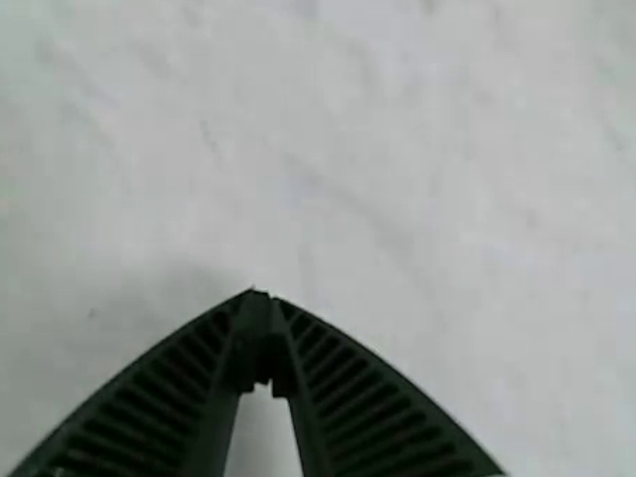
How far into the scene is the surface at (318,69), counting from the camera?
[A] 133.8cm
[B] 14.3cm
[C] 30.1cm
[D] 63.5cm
B

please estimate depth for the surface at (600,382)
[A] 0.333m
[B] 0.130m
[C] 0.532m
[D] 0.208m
B

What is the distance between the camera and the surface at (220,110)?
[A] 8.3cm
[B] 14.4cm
B

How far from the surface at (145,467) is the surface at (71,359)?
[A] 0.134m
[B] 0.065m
B

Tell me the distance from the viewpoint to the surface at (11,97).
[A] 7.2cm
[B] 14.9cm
B

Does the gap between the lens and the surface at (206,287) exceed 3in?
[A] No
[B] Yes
B

